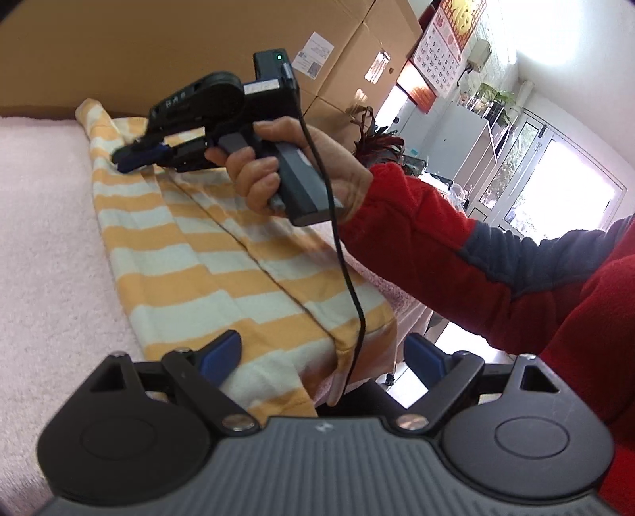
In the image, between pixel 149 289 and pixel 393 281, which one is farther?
pixel 393 281

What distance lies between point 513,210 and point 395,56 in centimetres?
184.4

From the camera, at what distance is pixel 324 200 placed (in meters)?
0.204

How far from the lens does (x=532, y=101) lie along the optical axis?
1.635 metres

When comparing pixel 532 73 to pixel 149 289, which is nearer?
pixel 149 289

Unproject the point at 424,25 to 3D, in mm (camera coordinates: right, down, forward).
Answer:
(309, -748, 666)

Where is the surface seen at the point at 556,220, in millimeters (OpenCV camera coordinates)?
(1803, -346, 1786)

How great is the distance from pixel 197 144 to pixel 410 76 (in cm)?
85.7

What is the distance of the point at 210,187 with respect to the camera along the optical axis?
28.4 centimetres

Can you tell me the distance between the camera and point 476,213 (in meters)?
2.126

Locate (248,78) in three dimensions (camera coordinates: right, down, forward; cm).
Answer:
(-14.1, -33.8, 44.9)

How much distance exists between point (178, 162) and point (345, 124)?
606 millimetres

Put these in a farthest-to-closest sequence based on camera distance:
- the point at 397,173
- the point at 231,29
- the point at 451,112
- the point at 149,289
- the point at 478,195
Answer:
the point at 478,195 → the point at 451,112 → the point at 231,29 → the point at 397,173 → the point at 149,289

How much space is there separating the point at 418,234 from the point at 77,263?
0.263m

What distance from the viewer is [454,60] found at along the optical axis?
2.892 ft

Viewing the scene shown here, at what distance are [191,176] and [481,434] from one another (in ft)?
1.046

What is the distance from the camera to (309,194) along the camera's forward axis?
7.93 inches

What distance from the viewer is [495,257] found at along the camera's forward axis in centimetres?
25.3

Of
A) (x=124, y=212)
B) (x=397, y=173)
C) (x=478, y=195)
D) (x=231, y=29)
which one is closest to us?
(x=124, y=212)

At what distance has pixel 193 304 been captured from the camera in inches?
6.36

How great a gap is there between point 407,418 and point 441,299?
0.230 meters

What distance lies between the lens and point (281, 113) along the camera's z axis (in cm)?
21.6

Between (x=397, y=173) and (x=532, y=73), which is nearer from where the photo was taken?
(x=397, y=173)
